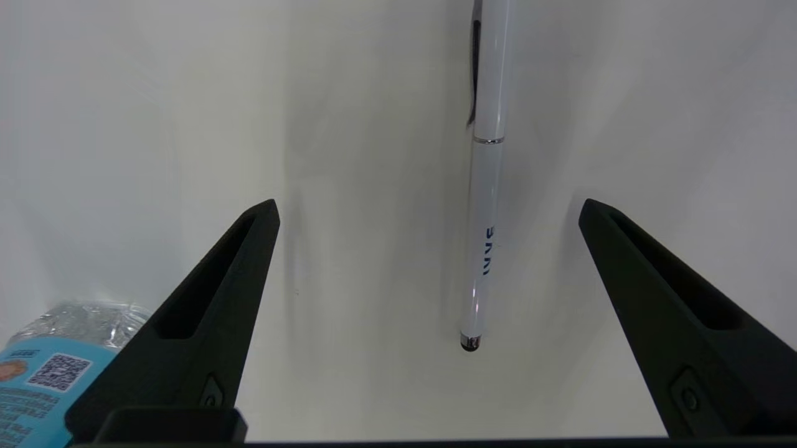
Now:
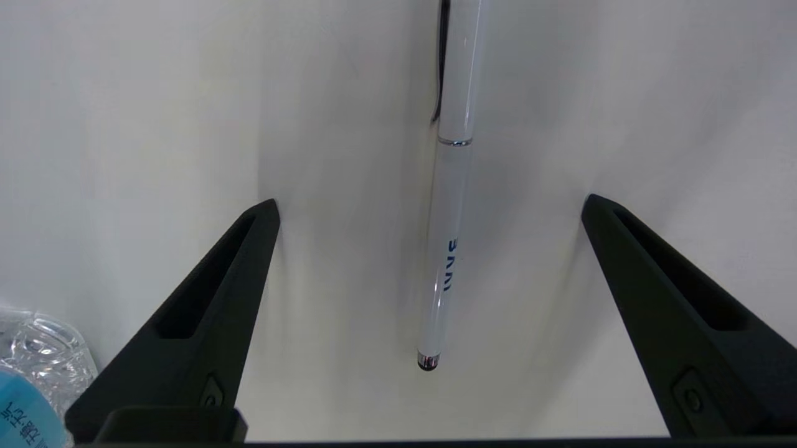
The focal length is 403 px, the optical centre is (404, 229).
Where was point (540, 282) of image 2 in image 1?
[572, 265]
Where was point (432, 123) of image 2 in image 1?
[468, 124]
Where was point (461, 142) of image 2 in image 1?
[494, 140]
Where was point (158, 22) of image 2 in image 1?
[236, 53]
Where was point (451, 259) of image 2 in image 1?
[488, 245]
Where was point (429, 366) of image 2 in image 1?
[472, 346]
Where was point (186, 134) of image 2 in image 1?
[257, 145]
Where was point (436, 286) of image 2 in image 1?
[475, 271]
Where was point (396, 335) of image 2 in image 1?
[439, 318]
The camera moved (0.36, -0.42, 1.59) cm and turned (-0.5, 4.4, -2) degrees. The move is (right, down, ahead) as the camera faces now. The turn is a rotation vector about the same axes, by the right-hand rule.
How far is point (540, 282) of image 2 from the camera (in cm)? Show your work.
Same point in image 1: (572, 265)
Lens distortion: small
With the camera's turn undone = (572, 265) rotated by (0.5, -4.4, 2) degrees = (535, 266)
Shift in y = 266 - 282 = -16 px
Pixels from centre = 266 - 229 = 37 px
Depth = (focal length * move down - pixels from centre * move ahead) / shift = (403 * (-0.42) - 37 * 1.59) / (-16) = (-169.26 - 58.83) / (-16) = -228.09 / (-16) = 14.3 cm
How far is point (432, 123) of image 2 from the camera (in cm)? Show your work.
Same point in image 1: (468, 124)
Lens distortion: small
With the camera's turn undone = (468, 124) rotated by (0.5, -4.4, 2) degrees = (440, 123)
Shift in x = 440 - 432 = 8 px, too small to triangulate
Depth: about 11.1 cm
